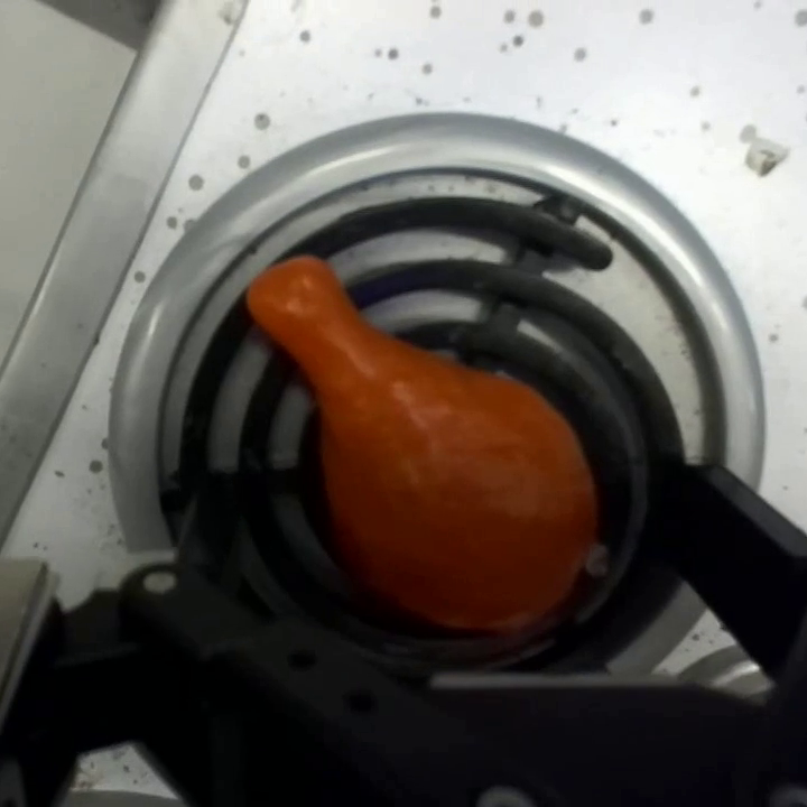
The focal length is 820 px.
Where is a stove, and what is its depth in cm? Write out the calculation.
Location: (515, 256)
Edges: (167, 261), (648, 479)
Apparent size = √((648 − 167)² + (479 − 261)²) = 528 px
Actual size ≈ 9.9 cm
Depth = focal length × actual size / apparent size = 820 × 9.9 / 528 = 15.4 cm
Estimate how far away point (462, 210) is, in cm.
15.1
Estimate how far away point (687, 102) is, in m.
0.16
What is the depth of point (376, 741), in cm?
7.8
